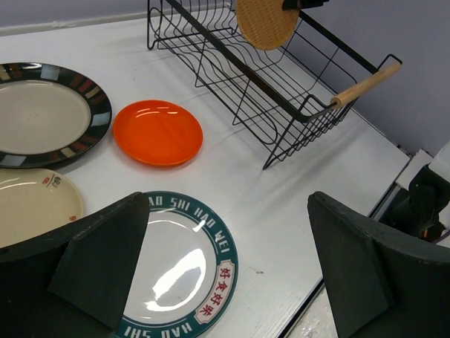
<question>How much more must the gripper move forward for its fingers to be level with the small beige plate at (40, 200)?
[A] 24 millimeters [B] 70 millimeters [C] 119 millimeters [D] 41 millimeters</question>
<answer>C</answer>
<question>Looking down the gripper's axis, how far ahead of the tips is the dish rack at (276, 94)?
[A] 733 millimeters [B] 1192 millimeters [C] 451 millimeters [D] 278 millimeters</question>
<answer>D</answer>
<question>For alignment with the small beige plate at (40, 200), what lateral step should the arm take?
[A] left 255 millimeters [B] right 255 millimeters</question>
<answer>A</answer>
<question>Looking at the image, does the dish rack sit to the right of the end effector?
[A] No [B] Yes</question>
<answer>B</answer>
